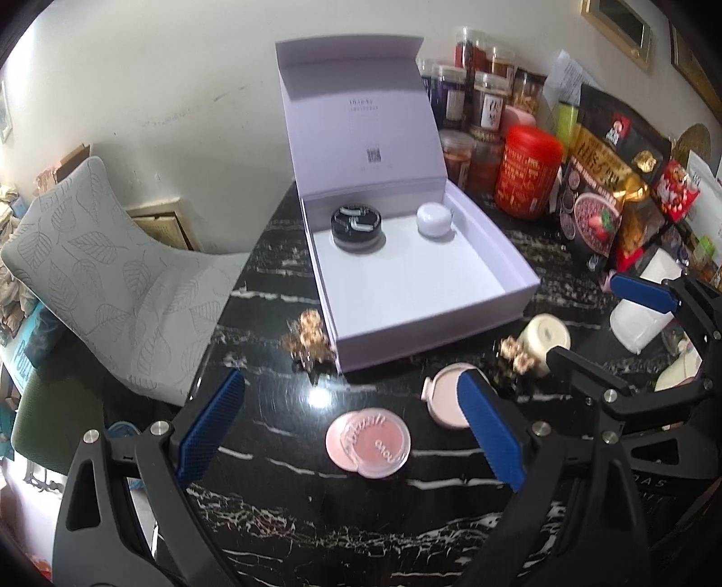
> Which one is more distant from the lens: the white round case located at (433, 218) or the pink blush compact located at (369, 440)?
white round case
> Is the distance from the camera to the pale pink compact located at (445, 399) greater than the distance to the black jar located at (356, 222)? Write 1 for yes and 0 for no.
0
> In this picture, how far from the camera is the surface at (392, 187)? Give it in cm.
37.0
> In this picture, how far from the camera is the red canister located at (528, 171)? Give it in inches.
13.3
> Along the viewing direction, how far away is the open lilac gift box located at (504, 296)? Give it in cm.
23.7
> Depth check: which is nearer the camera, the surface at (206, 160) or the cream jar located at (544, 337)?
cream jar located at (544, 337)
